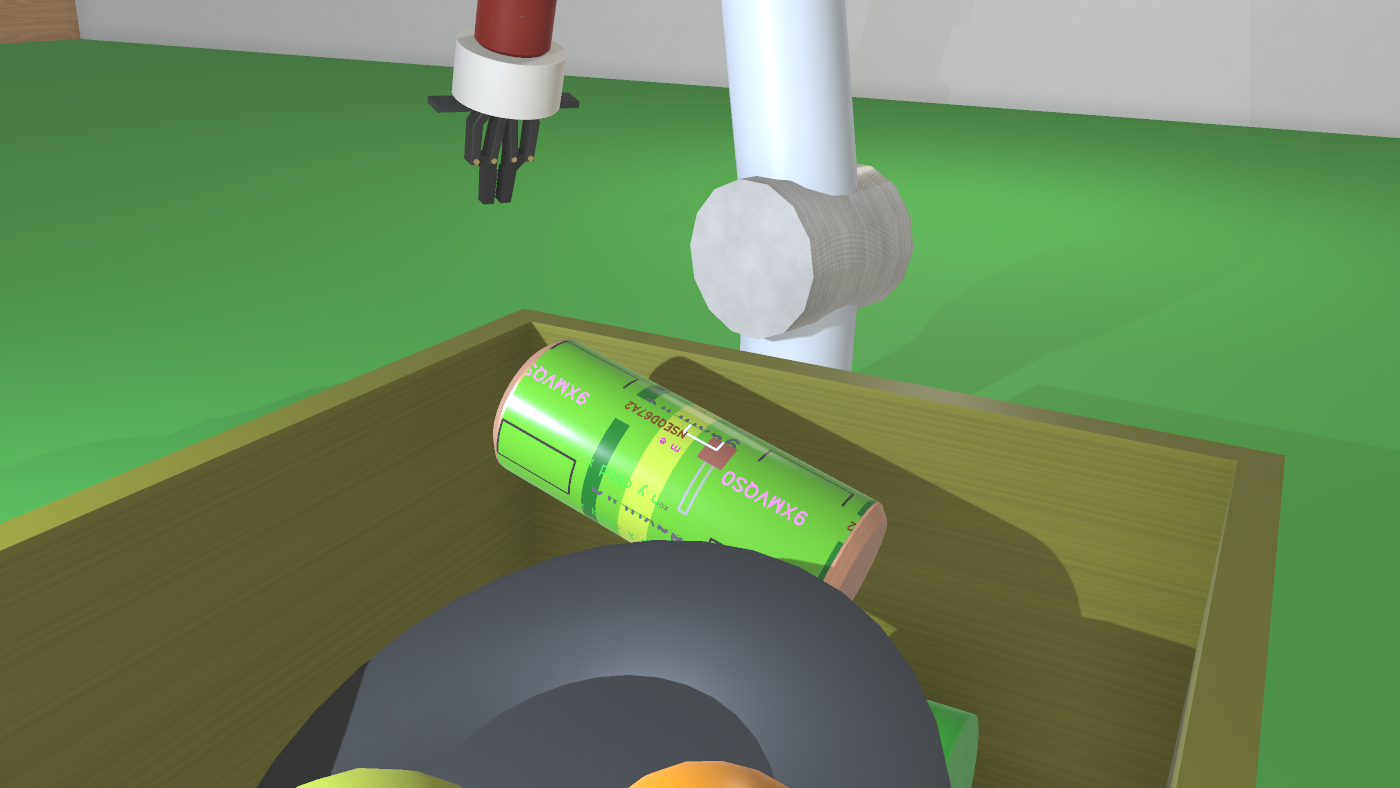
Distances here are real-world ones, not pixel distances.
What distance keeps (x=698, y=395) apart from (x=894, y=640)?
0.401 feet

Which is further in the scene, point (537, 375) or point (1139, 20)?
point (1139, 20)

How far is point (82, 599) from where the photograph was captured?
313 millimetres

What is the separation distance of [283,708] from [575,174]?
4.654ft

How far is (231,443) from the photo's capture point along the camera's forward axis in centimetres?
35.5

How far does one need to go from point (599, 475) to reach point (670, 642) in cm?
7.6

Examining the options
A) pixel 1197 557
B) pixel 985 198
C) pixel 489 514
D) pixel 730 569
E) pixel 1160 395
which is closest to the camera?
pixel 730 569

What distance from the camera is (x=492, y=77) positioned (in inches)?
33.44

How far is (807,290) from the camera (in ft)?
2.228

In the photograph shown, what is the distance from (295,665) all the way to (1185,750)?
28.7 centimetres

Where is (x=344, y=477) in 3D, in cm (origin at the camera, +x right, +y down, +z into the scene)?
(-12.3, 2.9, 39.8)

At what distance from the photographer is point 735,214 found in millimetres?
703

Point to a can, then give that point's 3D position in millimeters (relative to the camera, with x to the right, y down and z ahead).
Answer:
(675, 468), at (-8, 24, 376)

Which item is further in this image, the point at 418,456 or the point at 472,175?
the point at 472,175

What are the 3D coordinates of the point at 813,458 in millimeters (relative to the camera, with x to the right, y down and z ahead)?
(43, 25, 440)

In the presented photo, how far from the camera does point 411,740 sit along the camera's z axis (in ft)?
1.074

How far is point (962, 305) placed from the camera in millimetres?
1141

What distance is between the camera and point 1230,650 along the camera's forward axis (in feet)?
0.870
